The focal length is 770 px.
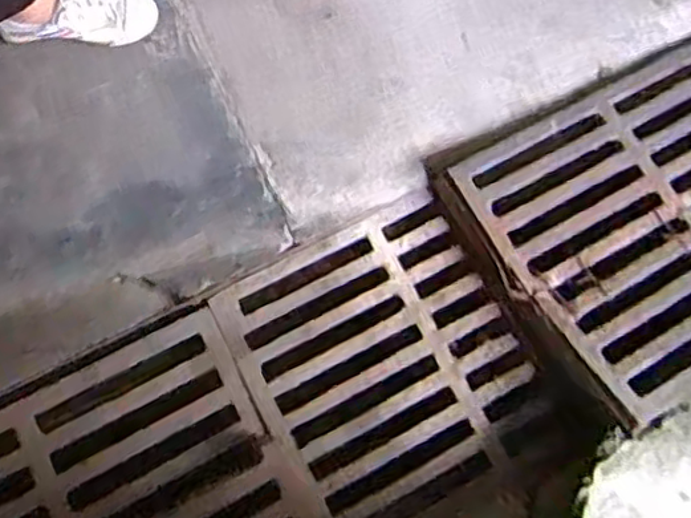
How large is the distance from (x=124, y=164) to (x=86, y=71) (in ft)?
0.506

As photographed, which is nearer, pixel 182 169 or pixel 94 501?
pixel 94 501

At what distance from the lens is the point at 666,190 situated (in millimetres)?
1093

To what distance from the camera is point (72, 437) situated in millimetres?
891

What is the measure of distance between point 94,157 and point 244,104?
219 millimetres

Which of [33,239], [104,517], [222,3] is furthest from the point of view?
[222,3]

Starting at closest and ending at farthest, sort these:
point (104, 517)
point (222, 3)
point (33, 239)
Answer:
point (104, 517) < point (33, 239) < point (222, 3)

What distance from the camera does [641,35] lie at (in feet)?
3.965

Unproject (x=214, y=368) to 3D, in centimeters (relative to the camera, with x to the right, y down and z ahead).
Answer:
(-16.2, 13.2, 95.2)

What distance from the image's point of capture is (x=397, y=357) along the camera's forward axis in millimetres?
1016

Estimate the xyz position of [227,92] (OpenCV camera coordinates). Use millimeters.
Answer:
(-163, -229, 1038)

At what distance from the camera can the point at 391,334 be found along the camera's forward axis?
1.019m

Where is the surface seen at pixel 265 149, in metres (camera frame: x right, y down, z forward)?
(-0.108, -0.146, 1.027)

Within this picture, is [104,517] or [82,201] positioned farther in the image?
[82,201]

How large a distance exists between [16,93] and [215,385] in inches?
19.31

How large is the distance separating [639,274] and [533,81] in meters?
0.293

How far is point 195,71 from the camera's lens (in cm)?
103.9

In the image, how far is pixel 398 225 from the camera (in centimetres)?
104.9

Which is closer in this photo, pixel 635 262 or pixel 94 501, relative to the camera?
pixel 94 501

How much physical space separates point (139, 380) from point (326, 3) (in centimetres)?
59.3

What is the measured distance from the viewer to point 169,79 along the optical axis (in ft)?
3.381

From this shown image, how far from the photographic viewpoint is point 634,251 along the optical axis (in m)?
1.067

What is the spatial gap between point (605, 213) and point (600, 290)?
0.394 feet
